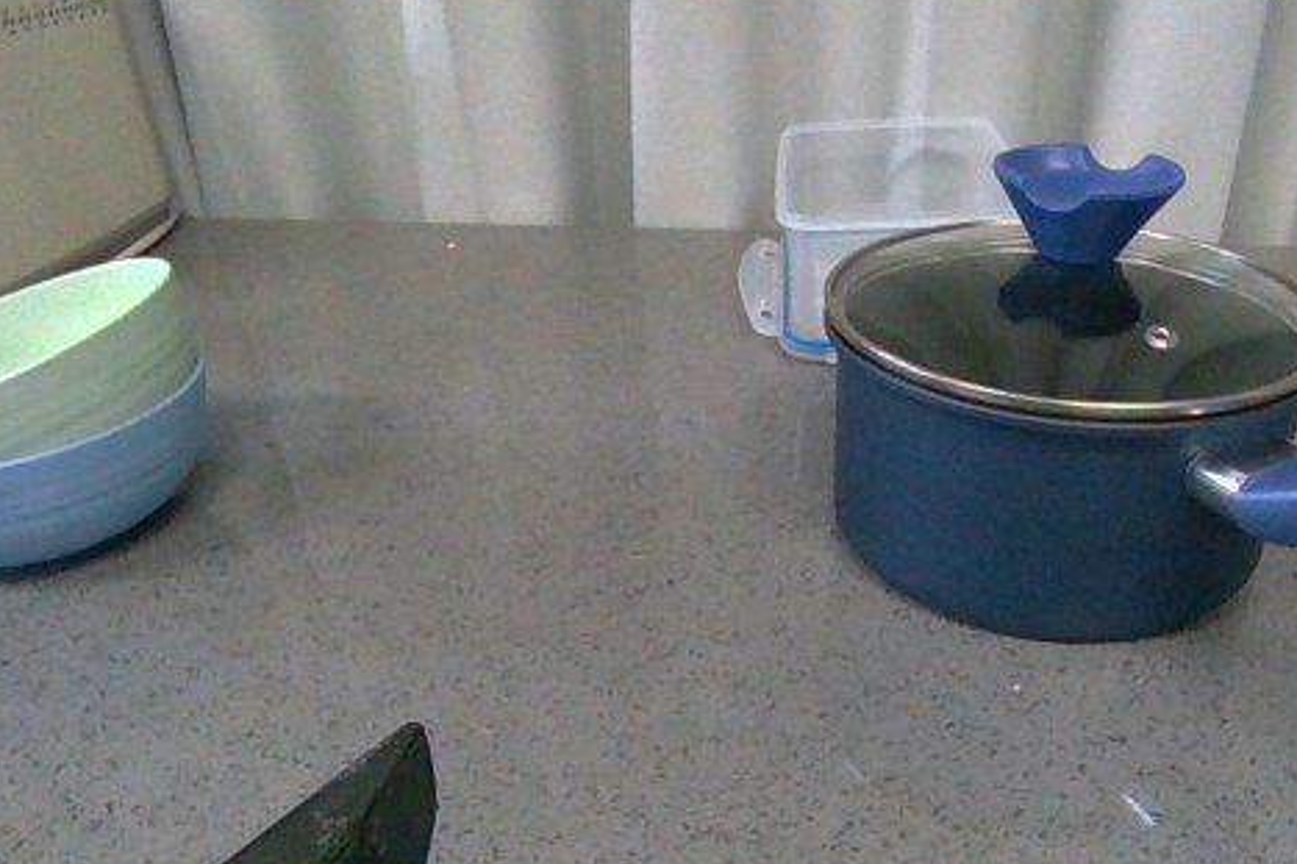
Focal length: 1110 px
* **the blue knob - width:** 4.7 cm
* **the green bowl at 43,368 camera distance:** 34.6 cm
* **viewer distance to the blue bowl at 43,507:** 36.7 cm
* **range to the blue knob:** 33.9 cm
